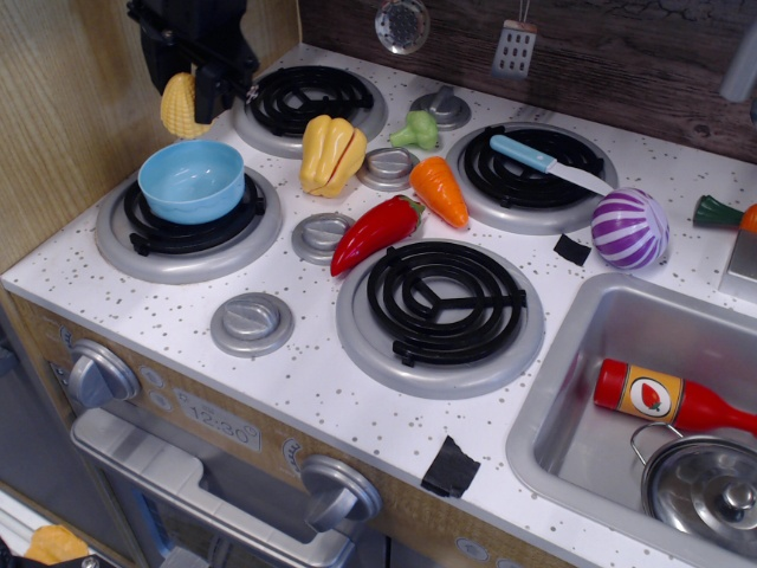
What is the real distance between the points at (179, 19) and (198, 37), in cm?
1.4
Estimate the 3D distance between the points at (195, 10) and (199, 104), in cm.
6.9
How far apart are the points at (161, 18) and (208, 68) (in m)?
0.039
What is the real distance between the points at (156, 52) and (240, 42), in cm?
6.2
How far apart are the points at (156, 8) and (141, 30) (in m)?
0.022
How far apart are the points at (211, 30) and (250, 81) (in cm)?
3.7
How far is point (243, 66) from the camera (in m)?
0.420
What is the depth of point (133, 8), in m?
0.453
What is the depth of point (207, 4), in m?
0.410
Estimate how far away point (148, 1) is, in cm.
43.1
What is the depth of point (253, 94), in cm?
44.4
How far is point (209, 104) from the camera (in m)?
0.452
